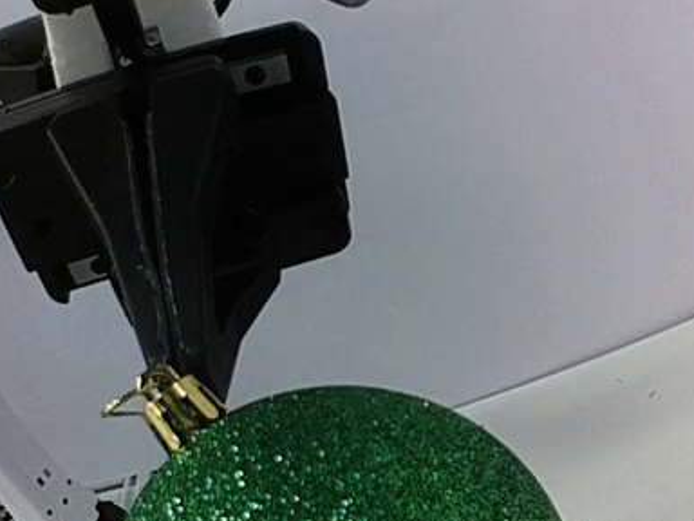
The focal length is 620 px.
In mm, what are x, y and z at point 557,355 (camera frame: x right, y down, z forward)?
(249, 112, 702)

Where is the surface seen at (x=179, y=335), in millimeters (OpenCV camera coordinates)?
(-30, 13, 108)

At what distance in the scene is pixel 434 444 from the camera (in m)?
0.075

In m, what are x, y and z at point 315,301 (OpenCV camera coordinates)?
(-0.032, 0.041, 0.627)

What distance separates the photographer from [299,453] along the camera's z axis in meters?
0.073

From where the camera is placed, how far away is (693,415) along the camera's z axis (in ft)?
1.915

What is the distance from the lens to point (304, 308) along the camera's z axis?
2.066 feet

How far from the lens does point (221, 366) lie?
0.384 ft

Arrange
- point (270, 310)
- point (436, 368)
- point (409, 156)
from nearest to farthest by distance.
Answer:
1. point (409, 156)
2. point (270, 310)
3. point (436, 368)

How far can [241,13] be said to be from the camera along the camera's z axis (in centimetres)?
49.9

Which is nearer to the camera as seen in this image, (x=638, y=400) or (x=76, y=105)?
(x=76, y=105)

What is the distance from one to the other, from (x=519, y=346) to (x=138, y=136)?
617 millimetres

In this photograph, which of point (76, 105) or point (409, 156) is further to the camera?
point (409, 156)

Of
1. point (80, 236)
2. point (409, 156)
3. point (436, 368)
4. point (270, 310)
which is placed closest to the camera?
point (80, 236)

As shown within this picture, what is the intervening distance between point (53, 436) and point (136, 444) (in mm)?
103

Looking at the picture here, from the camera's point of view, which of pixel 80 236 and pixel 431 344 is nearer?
pixel 80 236

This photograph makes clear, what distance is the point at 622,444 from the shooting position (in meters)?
0.587

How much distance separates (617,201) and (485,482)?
2.048 feet

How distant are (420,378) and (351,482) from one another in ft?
2.074

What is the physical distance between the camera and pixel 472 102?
561 mm

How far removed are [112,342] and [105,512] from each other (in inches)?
7.66

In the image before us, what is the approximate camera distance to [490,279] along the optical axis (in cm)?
64.5

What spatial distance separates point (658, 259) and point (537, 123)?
23.9cm
